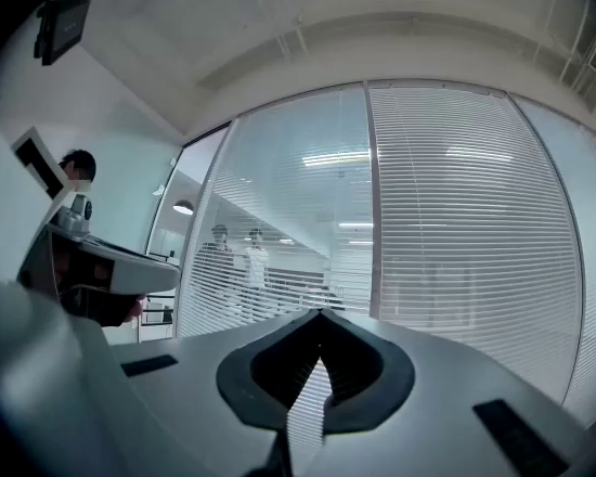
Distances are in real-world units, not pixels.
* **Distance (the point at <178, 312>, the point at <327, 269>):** 87 centimetres
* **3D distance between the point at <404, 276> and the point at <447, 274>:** 14 centimetres
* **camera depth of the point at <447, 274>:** 37 centimetres
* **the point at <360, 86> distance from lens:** 63 centimetres
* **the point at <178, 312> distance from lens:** 79 centimetres
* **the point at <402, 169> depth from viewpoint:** 48 centimetres
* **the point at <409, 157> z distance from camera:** 48 centimetres
